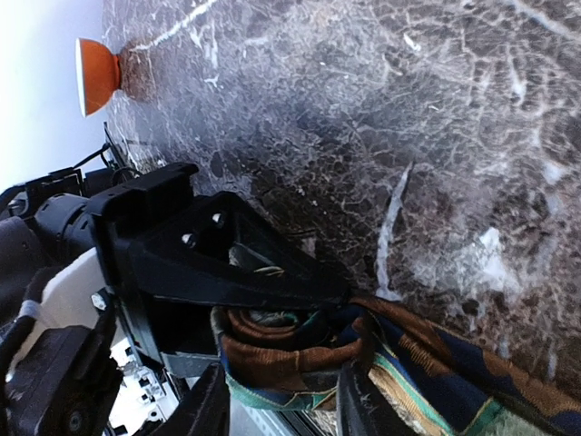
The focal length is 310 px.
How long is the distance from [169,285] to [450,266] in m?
0.095

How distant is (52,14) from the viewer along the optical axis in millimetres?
384

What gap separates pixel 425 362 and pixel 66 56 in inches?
27.65

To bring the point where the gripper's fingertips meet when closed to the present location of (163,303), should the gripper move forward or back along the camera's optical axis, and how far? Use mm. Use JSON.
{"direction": "forward", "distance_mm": 33}

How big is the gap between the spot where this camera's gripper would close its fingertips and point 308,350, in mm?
12

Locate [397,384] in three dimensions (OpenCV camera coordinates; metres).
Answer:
(0.042, 0.061, 0.098)

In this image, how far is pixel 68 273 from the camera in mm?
118

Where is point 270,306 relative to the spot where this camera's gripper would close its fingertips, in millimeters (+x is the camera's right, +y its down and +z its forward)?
(-5, -21, 12)

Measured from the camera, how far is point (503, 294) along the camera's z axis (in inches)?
2.72

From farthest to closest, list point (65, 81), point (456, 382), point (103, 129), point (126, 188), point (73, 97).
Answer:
point (103, 129), point (73, 97), point (65, 81), point (126, 188), point (456, 382)

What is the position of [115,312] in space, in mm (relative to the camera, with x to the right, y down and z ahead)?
(-73, 41, 119)

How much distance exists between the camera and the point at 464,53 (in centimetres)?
6.1

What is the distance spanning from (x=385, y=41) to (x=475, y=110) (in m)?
0.033

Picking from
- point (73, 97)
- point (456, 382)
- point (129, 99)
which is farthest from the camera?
point (73, 97)

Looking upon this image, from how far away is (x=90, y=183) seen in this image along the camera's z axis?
426 mm

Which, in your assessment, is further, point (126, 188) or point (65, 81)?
point (65, 81)

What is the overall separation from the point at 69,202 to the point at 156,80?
135 millimetres

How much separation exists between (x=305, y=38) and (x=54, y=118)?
2.189 ft

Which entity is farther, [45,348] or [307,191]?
[307,191]

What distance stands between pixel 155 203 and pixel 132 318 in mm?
53

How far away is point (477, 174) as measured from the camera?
0.068 m

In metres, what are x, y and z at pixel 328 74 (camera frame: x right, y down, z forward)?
(0.016, -0.049, 0.098)

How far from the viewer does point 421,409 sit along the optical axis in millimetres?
89

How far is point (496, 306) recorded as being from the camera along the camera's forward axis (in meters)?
0.071

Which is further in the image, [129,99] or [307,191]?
[129,99]

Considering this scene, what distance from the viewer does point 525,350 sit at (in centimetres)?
6.5

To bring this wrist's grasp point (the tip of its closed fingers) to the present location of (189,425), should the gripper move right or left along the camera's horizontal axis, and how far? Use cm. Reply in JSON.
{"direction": "left", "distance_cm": 2.2}
